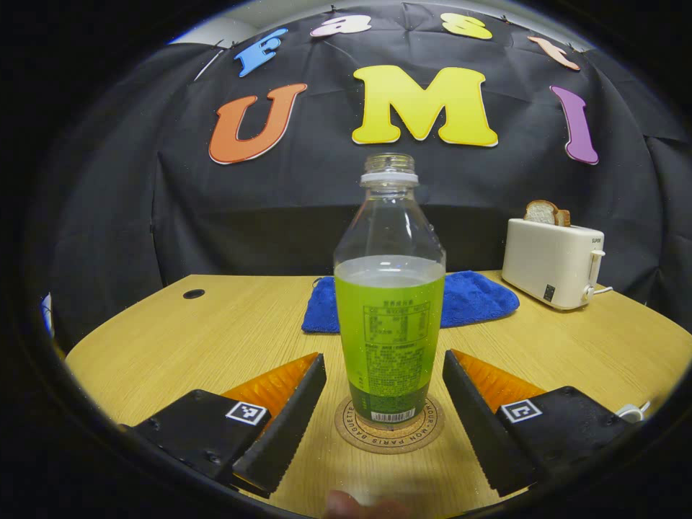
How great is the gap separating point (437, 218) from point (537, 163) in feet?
1.104

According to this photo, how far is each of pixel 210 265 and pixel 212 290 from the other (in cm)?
16.4

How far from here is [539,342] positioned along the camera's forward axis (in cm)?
19.1

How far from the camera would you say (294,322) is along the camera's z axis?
320 millimetres

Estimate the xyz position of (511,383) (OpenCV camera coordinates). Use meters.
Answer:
(0.081, 0.073, 0.078)

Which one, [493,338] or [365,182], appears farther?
[493,338]

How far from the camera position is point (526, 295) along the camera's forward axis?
0.322m

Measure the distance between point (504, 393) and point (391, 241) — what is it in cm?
10.1

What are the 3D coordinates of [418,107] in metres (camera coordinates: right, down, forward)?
(0.147, -0.400, 0.403)

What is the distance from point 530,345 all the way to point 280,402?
274mm

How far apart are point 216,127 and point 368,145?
0.479m

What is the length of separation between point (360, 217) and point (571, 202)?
68.5cm

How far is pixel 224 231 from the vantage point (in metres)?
0.543

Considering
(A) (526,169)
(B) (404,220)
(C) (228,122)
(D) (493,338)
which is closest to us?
(B) (404,220)

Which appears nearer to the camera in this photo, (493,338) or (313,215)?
(493,338)

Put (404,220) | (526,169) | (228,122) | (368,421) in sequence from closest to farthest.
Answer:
(404,220), (368,421), (526,169), (228,122)

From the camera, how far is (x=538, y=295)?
0.286m

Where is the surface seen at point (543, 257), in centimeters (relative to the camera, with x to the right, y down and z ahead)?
(32.4, -0.6, 27.8)

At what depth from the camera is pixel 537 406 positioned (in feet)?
0.158

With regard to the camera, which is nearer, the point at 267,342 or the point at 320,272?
the point at 267,342

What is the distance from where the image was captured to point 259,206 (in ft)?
1.685

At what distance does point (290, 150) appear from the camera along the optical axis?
1.574ft

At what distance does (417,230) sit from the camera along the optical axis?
3.92 inches
